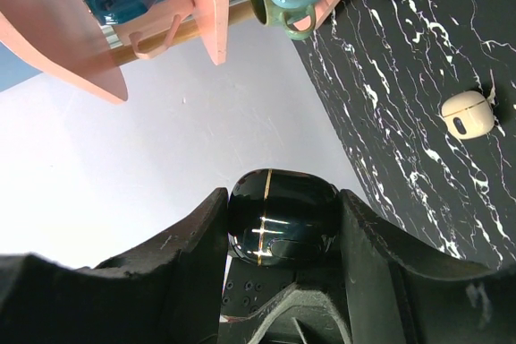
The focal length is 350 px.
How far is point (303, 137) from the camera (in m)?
0.803
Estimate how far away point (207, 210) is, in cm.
11.6
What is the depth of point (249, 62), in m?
0.810
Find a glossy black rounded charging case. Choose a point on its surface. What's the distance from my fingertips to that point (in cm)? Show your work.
Where the fingertips would meet: pixel (285, 198), depth ≈ 14.9 cm
Glossy black rounded charging case: pixel (284, 215), depth ≈ 12.8 cm
Forward = object depth - fingertip depth = 12.8 - 14.9 = -2.1 cm
Right of the fingertips ≈ 0.0 cm
Down from the fingertips ≈ 0.4 cm
Straight-line distance = √(forward² + right² + down²) = √((-2.1)² + 0.0² + 0.4²) = 2.1 cm
